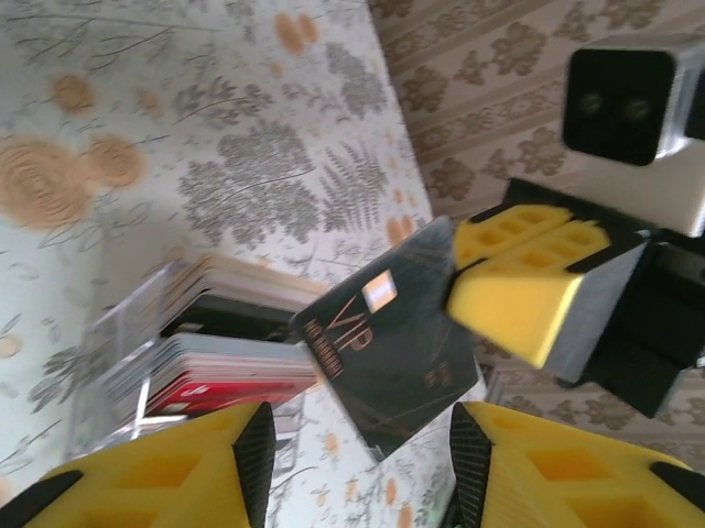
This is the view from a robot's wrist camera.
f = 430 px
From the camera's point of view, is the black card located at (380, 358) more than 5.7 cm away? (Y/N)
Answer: Y.
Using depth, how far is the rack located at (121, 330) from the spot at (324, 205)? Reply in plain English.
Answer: A straight line from the rack located at (121, 330) to the spot at (324, 205) would be 23.3 cm long.
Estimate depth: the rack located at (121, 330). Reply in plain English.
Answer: From the lens, the rack located at (121, 330) is about 20.5 cm away.
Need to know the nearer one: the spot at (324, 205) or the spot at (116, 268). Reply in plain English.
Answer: In the comparison between the spot at (324, 205) and the spot at (116, 268), the closer to the camera is the spot at (116, 268).
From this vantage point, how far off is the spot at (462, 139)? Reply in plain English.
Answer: From the lens, the spot at (462, 139) is about 63.5 cm away.
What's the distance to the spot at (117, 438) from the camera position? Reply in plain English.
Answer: Relative to the camera, the spot at (117, 438) sits at a depth of 18.3 cm.
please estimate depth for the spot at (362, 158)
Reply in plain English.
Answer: From where the picture was taken, the spot at (362, 158) is about 48.3 cm away.
